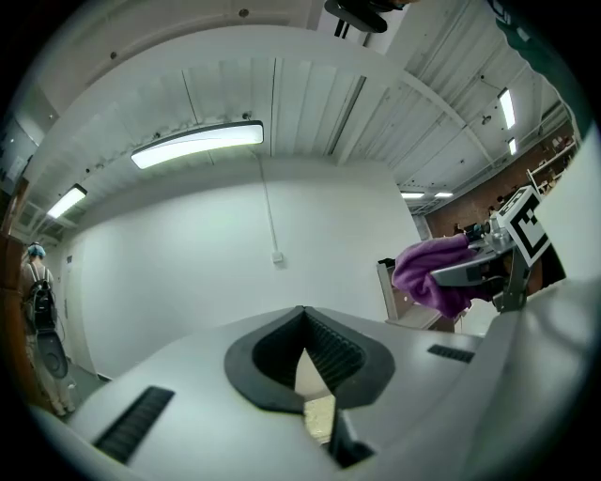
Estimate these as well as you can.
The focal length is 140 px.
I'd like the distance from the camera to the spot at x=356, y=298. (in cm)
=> 123.3 centimeters
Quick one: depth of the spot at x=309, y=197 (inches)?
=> 57.8 inches
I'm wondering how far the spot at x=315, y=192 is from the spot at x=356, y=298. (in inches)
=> 46.1 inches
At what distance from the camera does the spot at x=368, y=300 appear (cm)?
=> 124.9 centimeters
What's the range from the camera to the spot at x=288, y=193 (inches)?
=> 56.9 inches
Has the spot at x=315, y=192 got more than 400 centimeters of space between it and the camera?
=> No
